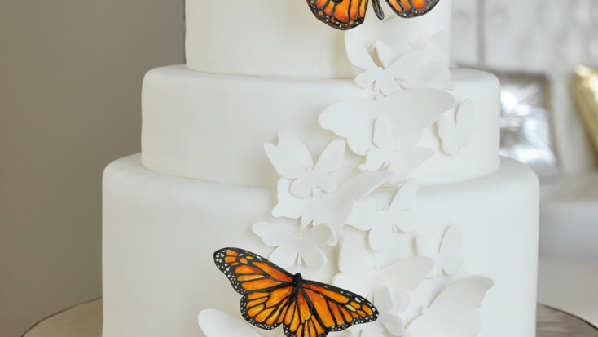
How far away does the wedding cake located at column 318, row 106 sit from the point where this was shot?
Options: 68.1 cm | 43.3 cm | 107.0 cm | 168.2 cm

107.0 cm

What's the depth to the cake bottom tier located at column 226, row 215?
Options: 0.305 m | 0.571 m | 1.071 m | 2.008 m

1.071 m

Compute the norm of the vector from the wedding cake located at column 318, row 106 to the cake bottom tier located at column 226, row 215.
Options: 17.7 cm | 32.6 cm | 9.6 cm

9.6 cm

